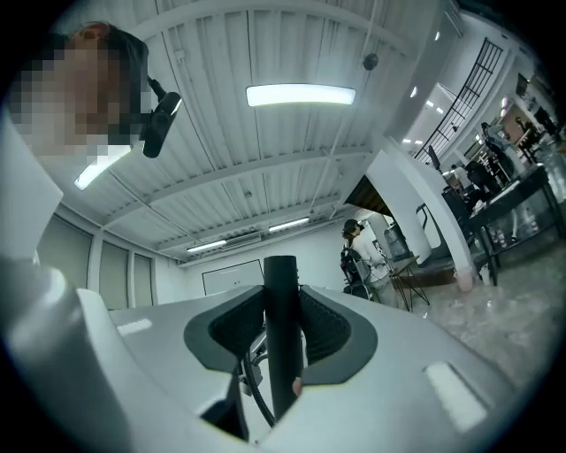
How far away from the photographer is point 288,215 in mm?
3559

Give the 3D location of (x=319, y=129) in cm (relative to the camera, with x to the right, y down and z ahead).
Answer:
(52.8, -140.5, 177.8)

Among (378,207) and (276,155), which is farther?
(378,207)

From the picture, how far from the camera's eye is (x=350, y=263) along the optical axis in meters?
1.34

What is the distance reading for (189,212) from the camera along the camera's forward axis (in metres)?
2.46

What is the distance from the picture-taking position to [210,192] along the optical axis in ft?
7.27

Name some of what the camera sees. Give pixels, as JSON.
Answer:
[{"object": "handle", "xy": [280, 335]}]

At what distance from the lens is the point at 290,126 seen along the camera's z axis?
161.4 centimetres

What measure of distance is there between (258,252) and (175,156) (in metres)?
3.63

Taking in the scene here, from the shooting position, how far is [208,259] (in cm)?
406.2

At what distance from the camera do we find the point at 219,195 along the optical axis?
2363 mm

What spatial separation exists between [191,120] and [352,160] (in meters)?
2.94

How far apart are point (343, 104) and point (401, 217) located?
2336mm

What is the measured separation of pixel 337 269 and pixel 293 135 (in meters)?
4.21

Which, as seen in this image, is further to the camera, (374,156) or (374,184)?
(374,184)

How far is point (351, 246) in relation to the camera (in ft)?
4.75

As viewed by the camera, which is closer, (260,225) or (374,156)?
(374,156)

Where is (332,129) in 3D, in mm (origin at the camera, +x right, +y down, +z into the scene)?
(764, -1471, 1828)
